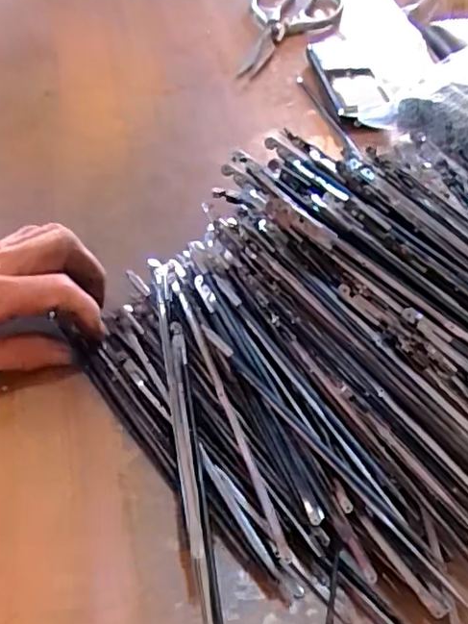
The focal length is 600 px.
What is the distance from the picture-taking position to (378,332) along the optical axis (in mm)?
304

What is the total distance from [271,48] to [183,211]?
24.3cm

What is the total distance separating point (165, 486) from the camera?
1.020 feet

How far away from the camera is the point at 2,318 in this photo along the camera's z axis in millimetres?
321

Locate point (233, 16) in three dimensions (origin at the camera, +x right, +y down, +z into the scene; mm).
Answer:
(1, -309, 657)

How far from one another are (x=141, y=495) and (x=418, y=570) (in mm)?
141

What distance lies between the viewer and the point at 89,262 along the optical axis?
352 mm

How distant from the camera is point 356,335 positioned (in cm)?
30.8

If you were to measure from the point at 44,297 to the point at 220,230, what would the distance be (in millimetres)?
107

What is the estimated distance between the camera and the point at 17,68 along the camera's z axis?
572 millimetres

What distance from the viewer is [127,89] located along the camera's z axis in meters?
0.56

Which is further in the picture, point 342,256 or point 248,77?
point 248,77

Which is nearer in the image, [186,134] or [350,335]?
[350,335]

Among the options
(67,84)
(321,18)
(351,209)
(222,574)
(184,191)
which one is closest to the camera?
(222,574)

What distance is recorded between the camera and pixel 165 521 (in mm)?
299

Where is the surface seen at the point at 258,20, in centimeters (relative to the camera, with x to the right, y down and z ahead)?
(2.7, -30.4, 65.3)

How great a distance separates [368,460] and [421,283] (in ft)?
0.31

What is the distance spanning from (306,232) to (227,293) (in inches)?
2.36

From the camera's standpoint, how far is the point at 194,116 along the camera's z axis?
1.763 feet

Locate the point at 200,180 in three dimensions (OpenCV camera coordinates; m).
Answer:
(-0.026, -0.104, 0.491)

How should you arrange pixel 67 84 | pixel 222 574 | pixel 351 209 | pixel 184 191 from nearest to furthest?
pixel 222 574, pixel 351 209, pixel 184 191, pixel 67 84

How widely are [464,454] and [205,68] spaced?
17.38 inches

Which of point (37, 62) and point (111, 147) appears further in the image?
point (37, 62)
